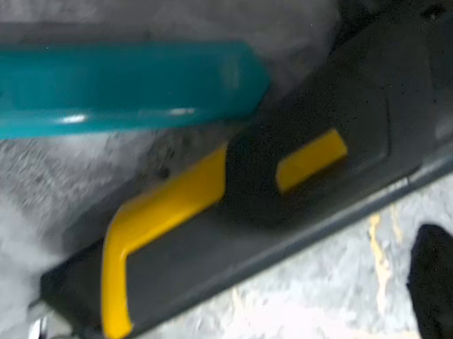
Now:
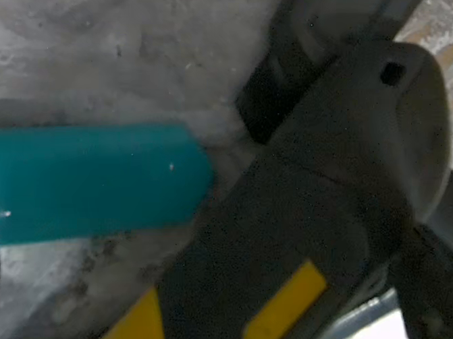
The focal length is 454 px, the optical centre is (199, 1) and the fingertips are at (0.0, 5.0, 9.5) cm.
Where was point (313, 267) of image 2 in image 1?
[337, 134]
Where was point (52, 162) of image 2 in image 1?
[144, 67]
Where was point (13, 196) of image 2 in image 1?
[115, 92]
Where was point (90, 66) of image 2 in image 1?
out of view
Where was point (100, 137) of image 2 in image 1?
[181, 49]
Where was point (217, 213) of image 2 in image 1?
[275, 106]
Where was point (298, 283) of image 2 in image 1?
[325, 142]
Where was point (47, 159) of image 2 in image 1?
[141, 64]
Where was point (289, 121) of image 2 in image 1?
[345, 46]
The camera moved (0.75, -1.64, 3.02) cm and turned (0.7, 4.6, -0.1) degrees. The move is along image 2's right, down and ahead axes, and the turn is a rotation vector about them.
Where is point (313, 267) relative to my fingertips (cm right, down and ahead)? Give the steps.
Same point in image 1: (337, 134)
Lens distortion: small
Without the rotation = (337, 134) rotated by (-0.7, -4.6, 0.1) degrees = (298, 137)
Parallax in y = 137 - 267 = -130 px
Pixels from centre = 137 - 1 = 136 px
Depth = (focal length × move down - pixels from centre × move ahead) / parallax = (454 × (-1.64) - 136 × 3.02) / (-130) = (-744.56 - 410.72) / (-130) = -1155.28 / (-130) = 8.9 cm
Right of the camera ≈ 2.2 cm
Down from the camera ≈ 4.9 cm
Offset = (right, down, depth) - fingertips = (2.2, 4.9, 8.9) - (0.0, 5.0, 9.5) = (2.2, -0.1, -0.6) cm
Would closing now pinch that exact spot? maybe
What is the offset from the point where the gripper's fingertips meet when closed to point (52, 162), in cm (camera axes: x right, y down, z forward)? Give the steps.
Same point in image 1: (144, 67)
Lens distortion: small
Without the rotation = (144, 67) rotated by (-0.7, -4.6, 0.1) degrees = (106, 73)
Parallax in y = 73 - 162 = -89 px
Pixels from centre = 73 - 1 = 72 px
Depth = (focal length × move down - pixels from centre × move ahead) / parallax = (454 × (-1.64) - 72 × 3.02) / (-89) = (-744.56 - 217.44) / (-89) = -962 / (-89) = 10.8 cm
Right of the camera ≈ -3.5 cm
Down from the camera ≈ 3.6 cm
Offset = (right, down, depth) - fingertips = (-3.5, 3.6, 10.8) - (0.0, 5.0, 9.5) = (-3.5, -1.4, 1.3) cm
Would closing now pinch that exact spot? no
